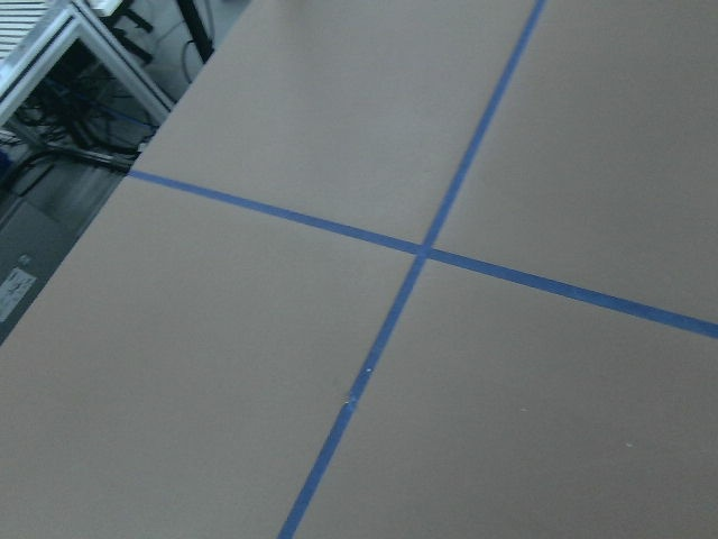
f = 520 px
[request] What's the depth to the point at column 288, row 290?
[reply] approximately 46.3 centimetres
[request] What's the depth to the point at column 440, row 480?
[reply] approximately 34.3 centimetres
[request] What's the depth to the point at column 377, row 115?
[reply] approximately 53.2 centimetres
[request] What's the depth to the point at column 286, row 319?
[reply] approximately 44.8 centimetres
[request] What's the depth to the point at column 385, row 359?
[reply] approximately 39.9 centimetres
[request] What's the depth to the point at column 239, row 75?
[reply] approximately 64.9 centimetres
